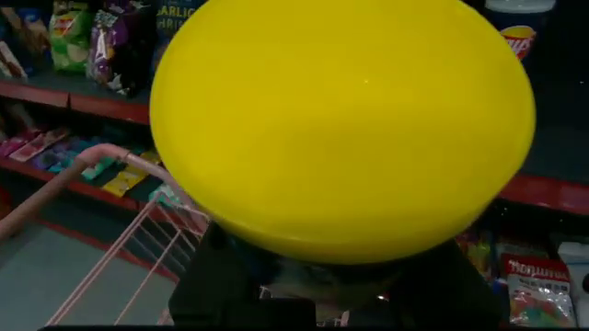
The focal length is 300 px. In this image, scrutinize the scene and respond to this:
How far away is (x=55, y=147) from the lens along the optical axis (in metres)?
1.265

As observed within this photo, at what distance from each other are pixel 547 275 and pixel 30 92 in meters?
1.509

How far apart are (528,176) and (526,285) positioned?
415mm

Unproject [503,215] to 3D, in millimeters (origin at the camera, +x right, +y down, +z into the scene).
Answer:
(585, 124, 833)

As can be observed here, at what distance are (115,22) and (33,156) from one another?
81.7cm

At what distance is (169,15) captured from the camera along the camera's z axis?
75.2cm

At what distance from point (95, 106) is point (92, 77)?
12.1 cm

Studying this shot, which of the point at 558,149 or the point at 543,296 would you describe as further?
the point at 543,296

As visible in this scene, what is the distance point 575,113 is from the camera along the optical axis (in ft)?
1.708

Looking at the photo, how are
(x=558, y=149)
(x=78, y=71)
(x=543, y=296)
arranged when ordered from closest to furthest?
(x=558, y=149) < (x=543, y=296) < (x=78, y=71)

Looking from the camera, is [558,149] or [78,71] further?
[78,71]

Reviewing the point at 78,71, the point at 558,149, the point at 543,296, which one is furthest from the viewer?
the point at 78,71

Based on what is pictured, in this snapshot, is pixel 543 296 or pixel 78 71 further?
pixel 78 71

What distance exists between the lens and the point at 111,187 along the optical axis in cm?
109.8

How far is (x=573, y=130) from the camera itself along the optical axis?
48.7 centimetres

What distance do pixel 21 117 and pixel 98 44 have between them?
34.73 inches

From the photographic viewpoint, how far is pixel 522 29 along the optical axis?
14.76 inches

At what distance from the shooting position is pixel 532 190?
0.427 m

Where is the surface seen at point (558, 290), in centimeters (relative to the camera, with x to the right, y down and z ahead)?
(58.8, 26.6, 66.8)

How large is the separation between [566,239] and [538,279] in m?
0.176

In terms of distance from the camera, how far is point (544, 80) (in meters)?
0.591

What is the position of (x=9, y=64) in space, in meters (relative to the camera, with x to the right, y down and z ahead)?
(-0.945, -0.353, 0.983)

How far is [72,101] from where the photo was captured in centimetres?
85.7
